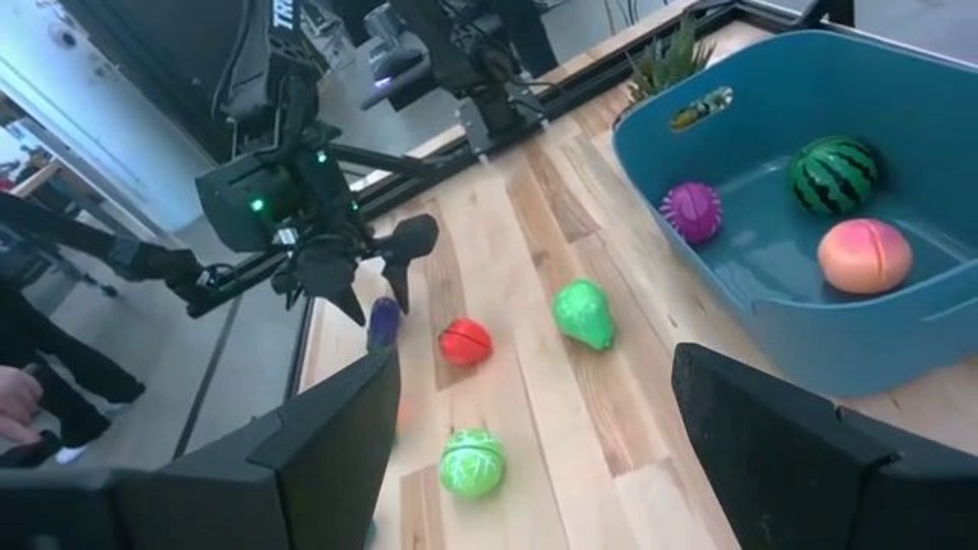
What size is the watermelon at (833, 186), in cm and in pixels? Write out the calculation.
Real size ~ 6.1 cm
Edge pixels: (833, 136), (833, 214)
Size in the image = 214 - 136 = 78 px
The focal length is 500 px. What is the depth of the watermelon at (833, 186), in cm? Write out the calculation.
Distance = focal length * real size / size in the image = 500 * 6.1 / 78 = 39.1 cm
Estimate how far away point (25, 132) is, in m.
3.410
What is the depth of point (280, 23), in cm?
44.6
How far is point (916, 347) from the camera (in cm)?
26.3
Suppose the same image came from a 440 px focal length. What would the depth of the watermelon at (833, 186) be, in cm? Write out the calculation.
Distance = focal length * real size / size in the image = 440 * 6.1 / 78 = 34.4 cm
